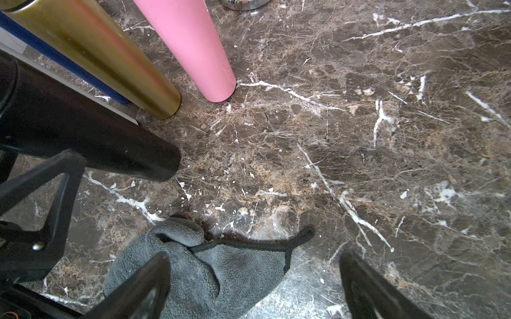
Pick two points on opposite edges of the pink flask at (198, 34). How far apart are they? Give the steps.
Actual size ≈ 6.0 cm
Opposite edges: (173, 54), (213, 24)
Size in the image = √((213 − 173)² + (54 − 24)²) = 50 px
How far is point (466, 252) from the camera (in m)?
0.208
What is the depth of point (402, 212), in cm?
22.8
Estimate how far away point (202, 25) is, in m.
0.200
